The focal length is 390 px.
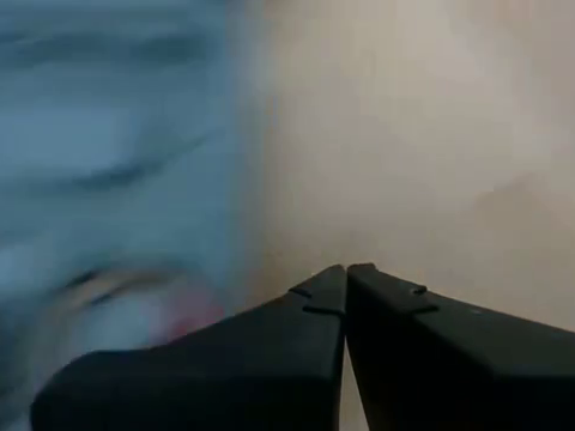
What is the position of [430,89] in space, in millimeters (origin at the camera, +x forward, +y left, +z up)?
(107, -40, 35)

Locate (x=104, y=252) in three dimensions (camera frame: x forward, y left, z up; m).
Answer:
(0.121, 0.056, -0.011)

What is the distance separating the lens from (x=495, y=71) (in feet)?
0.345

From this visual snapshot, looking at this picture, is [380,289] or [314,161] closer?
[380,289]

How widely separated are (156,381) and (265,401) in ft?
0.034

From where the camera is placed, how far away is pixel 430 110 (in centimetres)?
10.6

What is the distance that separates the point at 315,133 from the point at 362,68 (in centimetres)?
2.3

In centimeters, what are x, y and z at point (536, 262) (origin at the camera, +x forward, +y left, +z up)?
(9.9, -6.5, -1.2)

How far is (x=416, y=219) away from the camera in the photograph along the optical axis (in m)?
0.103

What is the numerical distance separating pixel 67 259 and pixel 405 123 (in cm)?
10.9

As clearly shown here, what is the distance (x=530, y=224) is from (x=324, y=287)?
0.061 m

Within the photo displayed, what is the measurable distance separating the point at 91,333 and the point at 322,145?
0.285ft

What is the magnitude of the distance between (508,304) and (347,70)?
0.253 ft

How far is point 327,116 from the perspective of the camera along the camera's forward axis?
0.359 feet

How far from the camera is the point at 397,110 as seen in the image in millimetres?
107

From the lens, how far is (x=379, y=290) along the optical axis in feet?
0.250

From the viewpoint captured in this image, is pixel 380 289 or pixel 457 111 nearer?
pixel 380 289

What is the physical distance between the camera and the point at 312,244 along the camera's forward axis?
0.348 ft

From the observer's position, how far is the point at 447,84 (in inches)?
4.19

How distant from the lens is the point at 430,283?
0.332 ft
